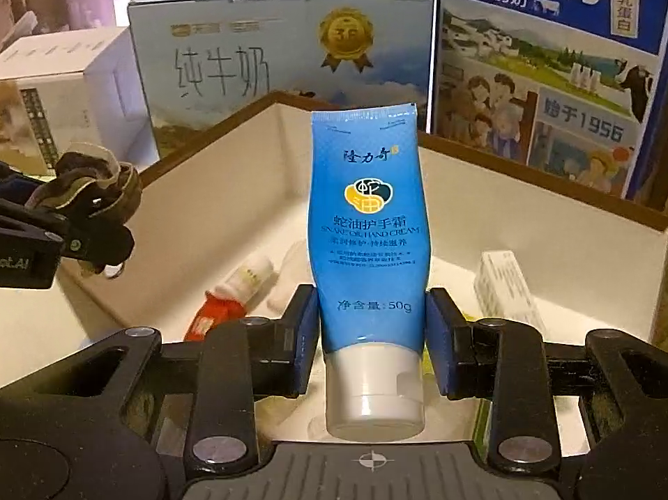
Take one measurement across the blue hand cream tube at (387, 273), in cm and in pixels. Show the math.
Physical span ~ 3.3 cm
Endpoints: (314, 279), (428, 270)
Apparent span = sqrt((428 - 314)**2 + (279 - 270)**2) = 114 px
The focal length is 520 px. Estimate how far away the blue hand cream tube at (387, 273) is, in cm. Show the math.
Depth = focal length * physical span / apparent span = 520 * 3.3 / 114 = 15.1 cm
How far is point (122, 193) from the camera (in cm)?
21.6
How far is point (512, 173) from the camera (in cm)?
36.1
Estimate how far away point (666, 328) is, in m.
0.60
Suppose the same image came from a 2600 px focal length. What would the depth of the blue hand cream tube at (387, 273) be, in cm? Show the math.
Depth = focal length * physical span / apparent span = 2600 * 3.3 / 114 = 75.3 cm
